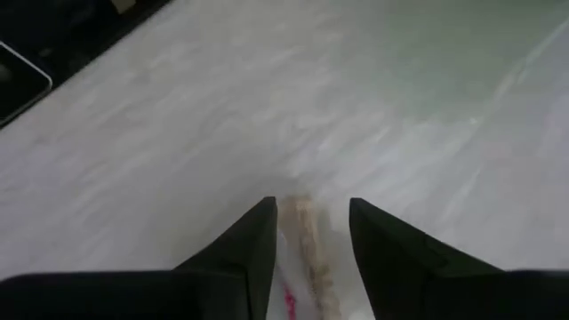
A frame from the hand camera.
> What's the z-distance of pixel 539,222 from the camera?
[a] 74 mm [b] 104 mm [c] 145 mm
c
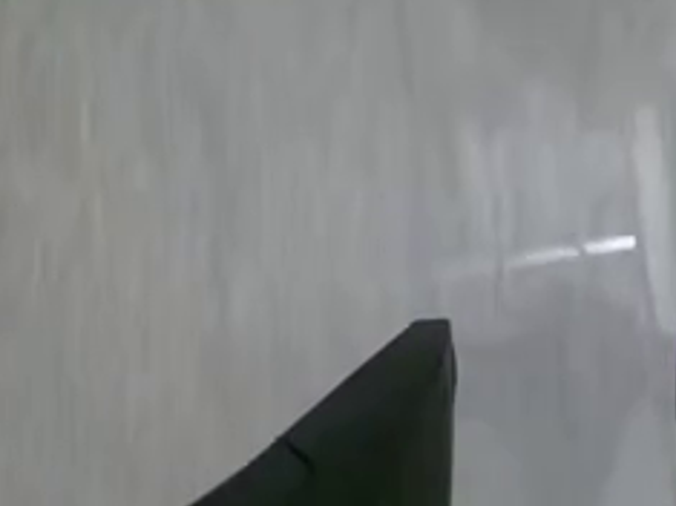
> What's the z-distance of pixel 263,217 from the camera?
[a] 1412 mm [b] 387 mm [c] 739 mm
b
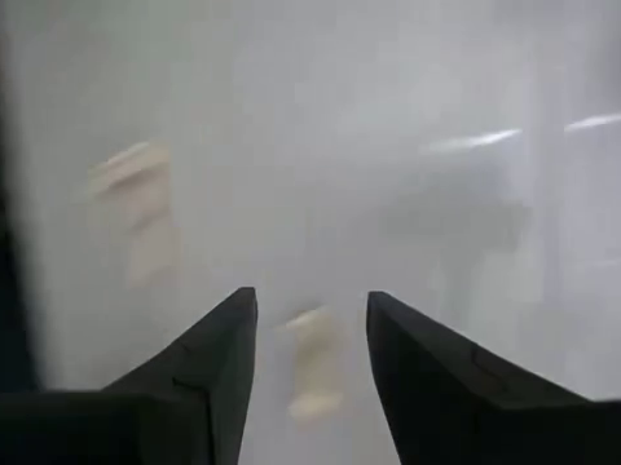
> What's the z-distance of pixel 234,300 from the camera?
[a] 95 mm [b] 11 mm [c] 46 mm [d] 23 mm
a
